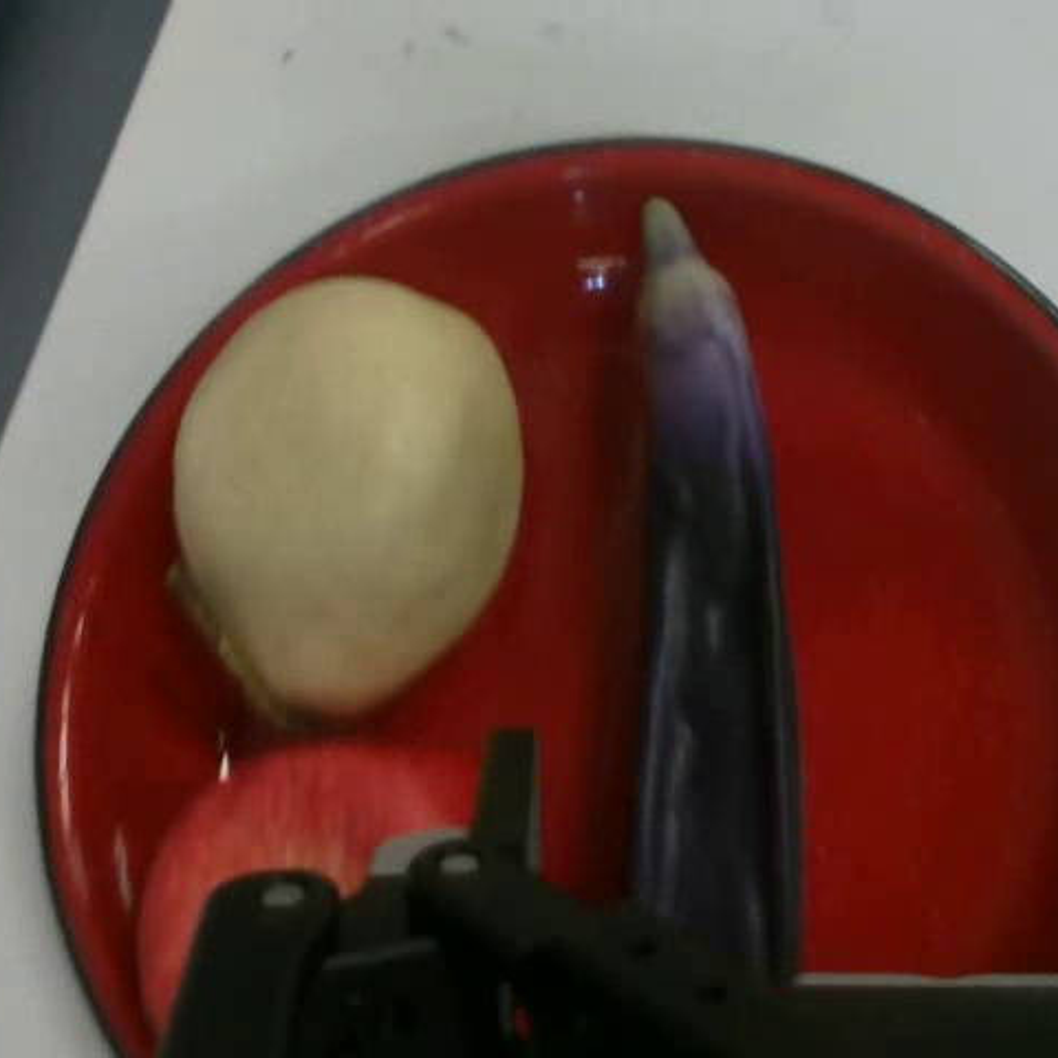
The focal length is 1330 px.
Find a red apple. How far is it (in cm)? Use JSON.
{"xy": [252, 847], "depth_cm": 25.6}
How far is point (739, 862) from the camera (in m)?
0.269
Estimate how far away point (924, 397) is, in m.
0.311
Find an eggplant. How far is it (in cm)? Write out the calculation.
Location: (708, 620)
Edge pixels: (651, 591), (783, 591)
Apparent span = 783 − 651 = 132 px
Physical span ≈ 2.8 cm
Distance = focal length × physical span ÷ apparent span = 1330 × 2.8 ÷ 132 = 28.2 cm
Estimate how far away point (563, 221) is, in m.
0.322
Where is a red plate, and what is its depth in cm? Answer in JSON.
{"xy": [1001, 574], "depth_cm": 30.1}
